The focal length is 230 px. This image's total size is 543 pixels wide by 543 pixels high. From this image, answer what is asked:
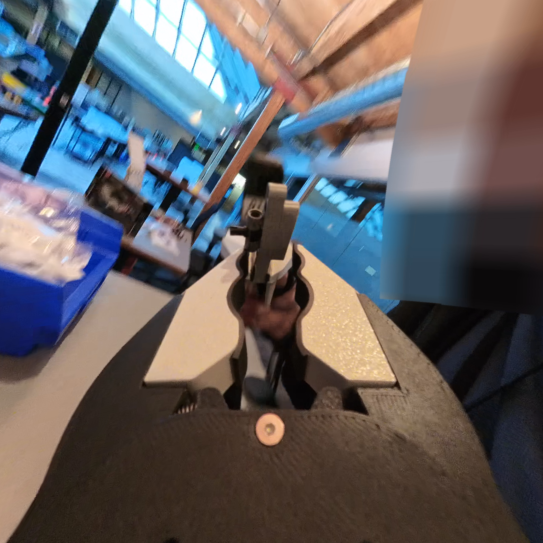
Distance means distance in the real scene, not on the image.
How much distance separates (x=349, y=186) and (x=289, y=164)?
5.387 ft

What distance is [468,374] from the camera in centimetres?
23.9

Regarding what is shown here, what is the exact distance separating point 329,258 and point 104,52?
5444 millimetres

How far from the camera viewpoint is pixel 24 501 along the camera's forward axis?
159 millimetres

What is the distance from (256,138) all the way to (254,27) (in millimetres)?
1307

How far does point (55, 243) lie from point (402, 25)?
11.117 feet

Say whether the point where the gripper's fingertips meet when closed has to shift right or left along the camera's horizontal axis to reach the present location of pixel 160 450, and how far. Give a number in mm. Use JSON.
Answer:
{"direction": "left", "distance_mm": 23}

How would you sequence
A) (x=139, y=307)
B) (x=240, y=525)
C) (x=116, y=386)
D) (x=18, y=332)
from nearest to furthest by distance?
1. (x=240, y=525)
2. (x=116, y=386)
3. (x=18, y=332)
4. (x=139, y=307)

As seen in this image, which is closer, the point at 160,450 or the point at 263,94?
the point at 160,450

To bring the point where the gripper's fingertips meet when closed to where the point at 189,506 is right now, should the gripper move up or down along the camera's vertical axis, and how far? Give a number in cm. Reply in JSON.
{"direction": "down", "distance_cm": 5.6}

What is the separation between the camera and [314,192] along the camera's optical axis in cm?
436.5

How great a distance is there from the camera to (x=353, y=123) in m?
3.707

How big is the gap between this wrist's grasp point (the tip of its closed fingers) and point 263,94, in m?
5.424

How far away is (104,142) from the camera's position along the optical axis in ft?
14.571

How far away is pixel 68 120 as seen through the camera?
13.130 feet

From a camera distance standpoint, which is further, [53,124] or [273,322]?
[53,124]

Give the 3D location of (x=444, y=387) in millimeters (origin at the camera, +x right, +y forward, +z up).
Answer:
(46, 61, -31)

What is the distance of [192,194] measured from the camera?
2.411 m

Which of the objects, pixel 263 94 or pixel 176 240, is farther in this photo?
pixel 263 94

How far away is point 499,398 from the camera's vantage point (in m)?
0.210

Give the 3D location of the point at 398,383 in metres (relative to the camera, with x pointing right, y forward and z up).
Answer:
(0.035, 0.062, -0.030)

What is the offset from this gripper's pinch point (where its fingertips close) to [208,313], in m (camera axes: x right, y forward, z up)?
(-0.023, -0.068, -0.031)

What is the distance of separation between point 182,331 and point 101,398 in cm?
2.6

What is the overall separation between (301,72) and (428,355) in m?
4.155

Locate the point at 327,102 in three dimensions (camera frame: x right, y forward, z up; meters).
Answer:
(0.642, 2.606, 1.936)

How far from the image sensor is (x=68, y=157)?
386.2 cm

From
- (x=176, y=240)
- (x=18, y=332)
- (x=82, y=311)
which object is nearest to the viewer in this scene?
(x=18, y=332)
